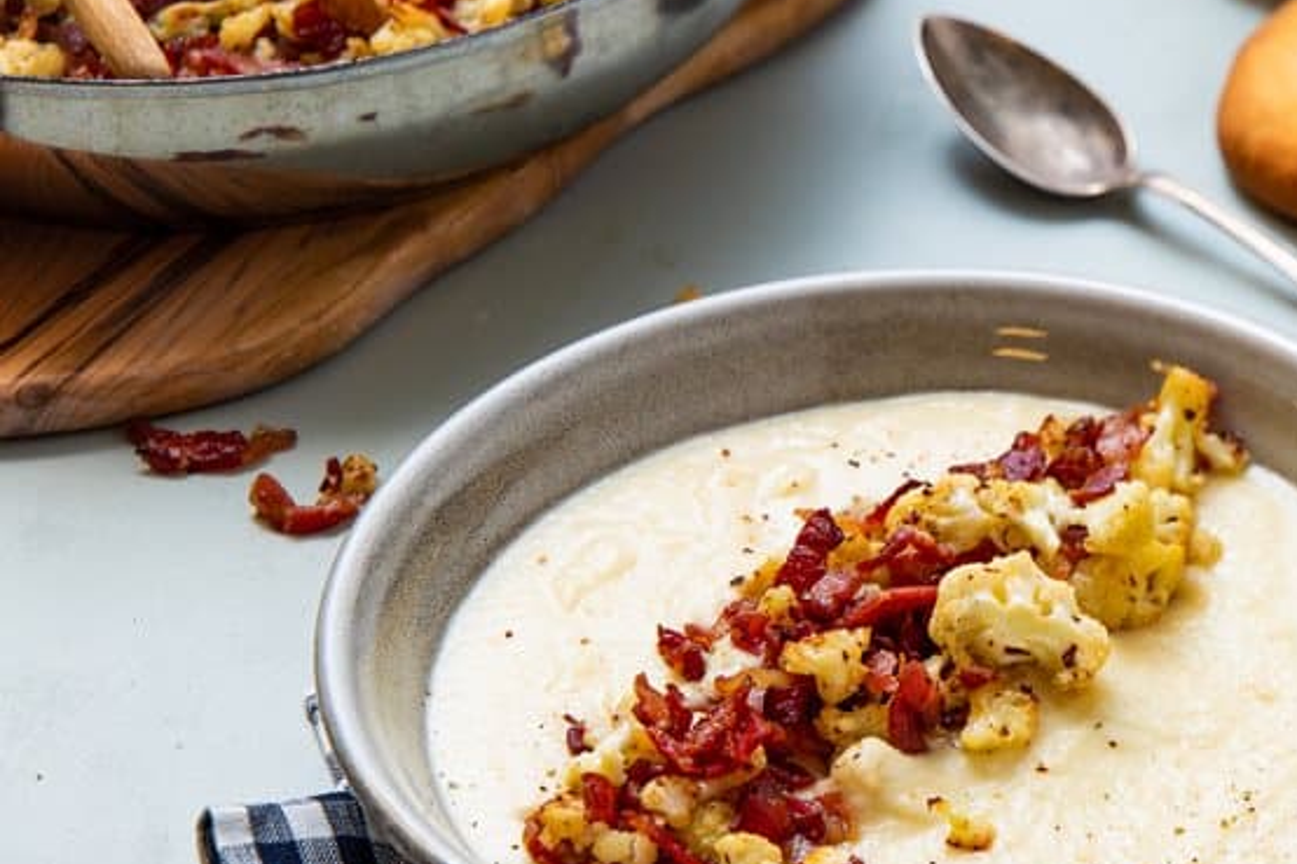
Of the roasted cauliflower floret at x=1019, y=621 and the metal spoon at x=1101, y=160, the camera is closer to the roasted cauliflower floret.
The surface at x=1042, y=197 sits 109.3 centimeters from the camera.
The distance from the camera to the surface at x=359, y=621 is 88.9 centimeters.
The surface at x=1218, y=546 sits 93.0 centimeters from the camera.
